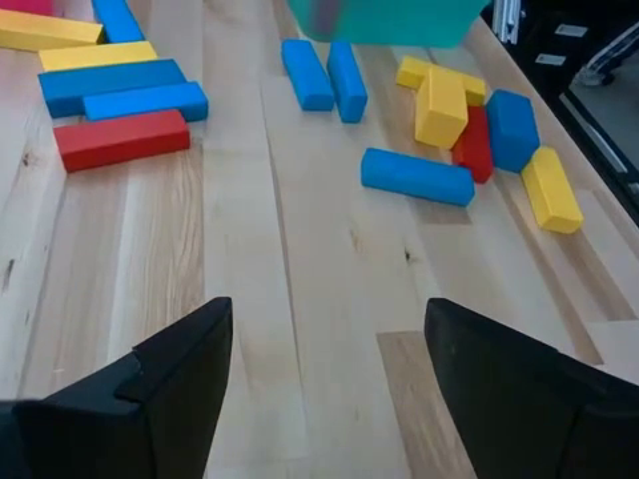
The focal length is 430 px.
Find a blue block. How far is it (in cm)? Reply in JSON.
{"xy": [398, 173], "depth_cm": 28.4}
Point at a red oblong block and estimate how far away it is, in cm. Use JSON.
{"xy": [471, 148], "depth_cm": 31.3}
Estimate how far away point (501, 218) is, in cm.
29.7
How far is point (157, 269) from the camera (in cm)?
22.4
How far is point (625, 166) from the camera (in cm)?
182.5
